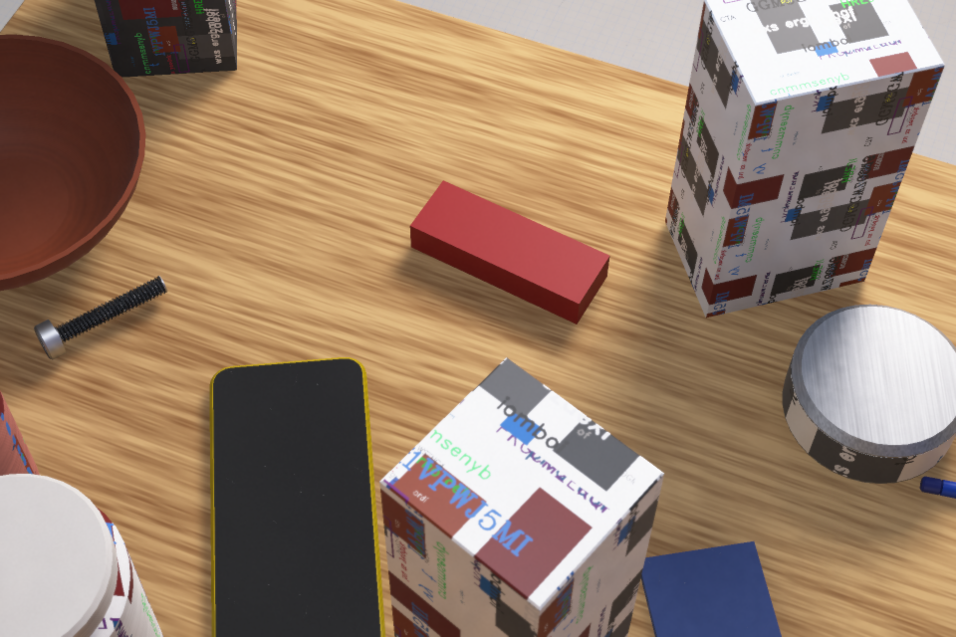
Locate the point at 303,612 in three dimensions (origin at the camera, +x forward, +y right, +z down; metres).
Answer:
(0.711, -0.079, 0.132)

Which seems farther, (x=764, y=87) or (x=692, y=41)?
(x=692, y=41)

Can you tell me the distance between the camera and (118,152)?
0.838m

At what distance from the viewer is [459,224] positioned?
81.7 cm

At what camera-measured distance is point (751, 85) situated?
67.6cm

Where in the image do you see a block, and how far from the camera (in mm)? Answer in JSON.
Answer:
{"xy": [510, 251], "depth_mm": 808}

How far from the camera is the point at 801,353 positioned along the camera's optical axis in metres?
0.757

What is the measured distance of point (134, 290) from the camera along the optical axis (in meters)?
0.801

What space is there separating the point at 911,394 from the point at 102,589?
0.382m

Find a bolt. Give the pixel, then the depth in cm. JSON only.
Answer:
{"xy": [96, 317], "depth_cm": 79.2}

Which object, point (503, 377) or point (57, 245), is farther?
point (57, 245)

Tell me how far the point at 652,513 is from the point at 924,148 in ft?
4.882

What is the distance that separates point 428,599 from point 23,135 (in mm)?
417

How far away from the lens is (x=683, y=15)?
2055mm

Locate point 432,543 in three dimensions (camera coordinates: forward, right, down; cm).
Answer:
(53.7, -1.5, 7.7)

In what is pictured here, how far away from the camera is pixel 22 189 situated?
84.6cm

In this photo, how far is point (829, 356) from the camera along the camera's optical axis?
2.479ft

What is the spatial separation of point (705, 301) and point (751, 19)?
0.162 m

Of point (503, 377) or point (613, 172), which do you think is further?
point (613, 172)
